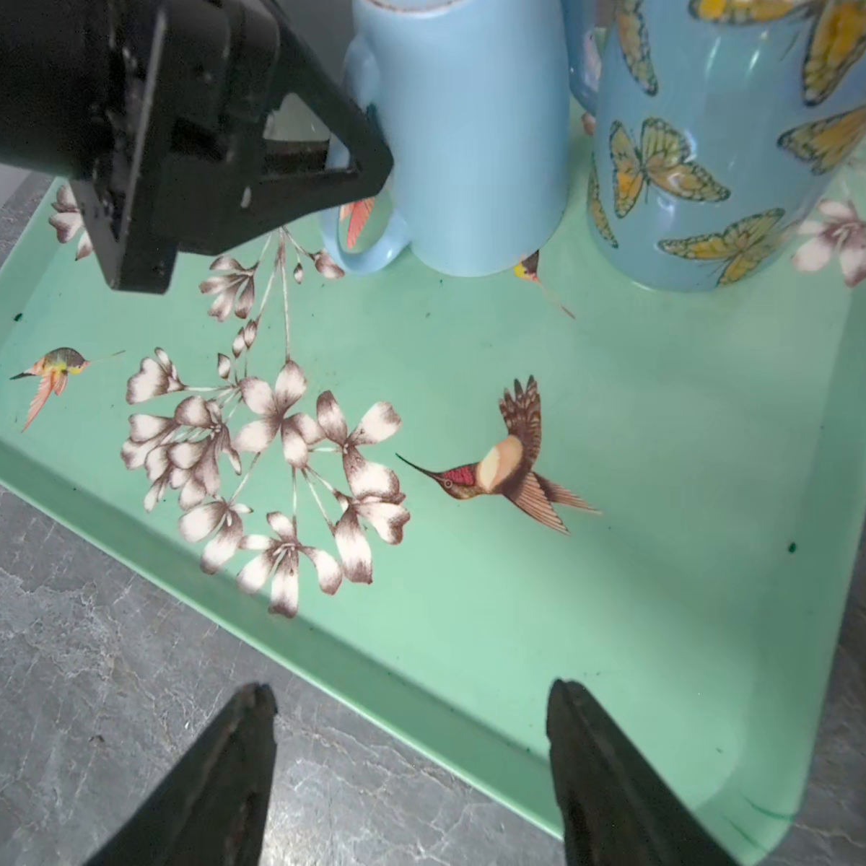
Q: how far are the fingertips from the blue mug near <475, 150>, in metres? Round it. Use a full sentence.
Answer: The Euclidean distance from the gripper fingertips to the blue mug near <475, 150> is 0.17 metres.
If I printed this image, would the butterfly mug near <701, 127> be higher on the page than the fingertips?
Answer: Yes.
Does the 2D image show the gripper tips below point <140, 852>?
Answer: No.
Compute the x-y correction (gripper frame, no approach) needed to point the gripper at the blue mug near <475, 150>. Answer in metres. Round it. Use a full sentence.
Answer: The sideways and vertical offset from the gripper's axis to the blue mug near <475, 150> is 0.03 metres right and 0.09 metres up.
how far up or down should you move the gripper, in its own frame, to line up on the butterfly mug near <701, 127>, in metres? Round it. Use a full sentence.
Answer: The gripper's vertical error to the butterfly mug near <701, 127>, expressed in its own frame, is 0.10 metres up.
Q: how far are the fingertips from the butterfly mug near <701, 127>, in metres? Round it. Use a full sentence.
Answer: The Euclidean distance from the gripper fingertips to the butterfly mug near <701, 127> is 0.16 metres.
